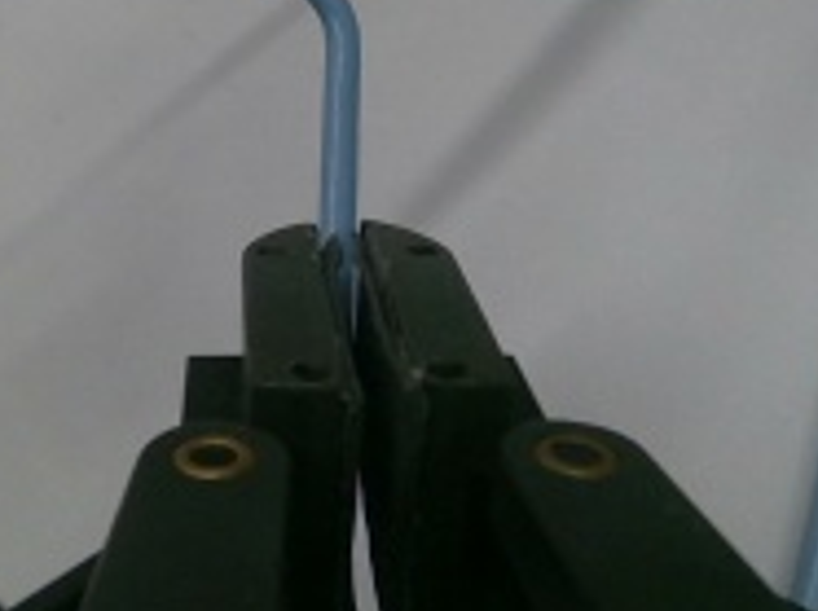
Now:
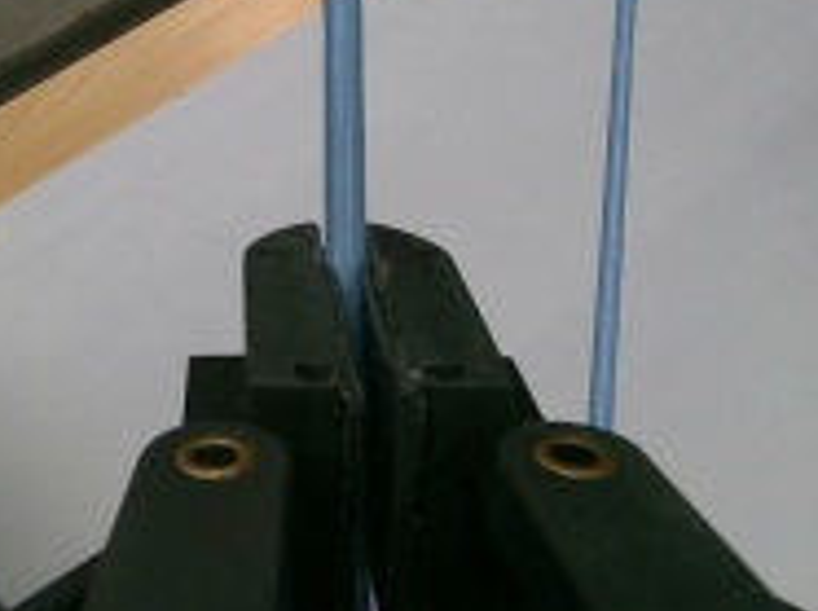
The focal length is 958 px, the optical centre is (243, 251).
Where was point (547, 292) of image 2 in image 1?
out of view
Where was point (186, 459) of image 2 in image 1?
on the gripper
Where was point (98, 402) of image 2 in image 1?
out of view
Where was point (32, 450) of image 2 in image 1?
out of view
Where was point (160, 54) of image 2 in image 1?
out of view
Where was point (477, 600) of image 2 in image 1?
on the gripper
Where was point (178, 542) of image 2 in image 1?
on the gripper
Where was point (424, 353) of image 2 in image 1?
on the gripper
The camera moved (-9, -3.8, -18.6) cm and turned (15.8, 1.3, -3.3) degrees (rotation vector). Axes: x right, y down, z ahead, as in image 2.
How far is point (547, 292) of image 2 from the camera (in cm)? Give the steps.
In image 1: out of view, so can't triangulate
Estimated depth ≈ 40.1 cm
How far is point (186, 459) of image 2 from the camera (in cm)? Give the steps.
In image 1: it moves with the camera, so can't triangulate
Estimated depth ≈ 7.1 cm
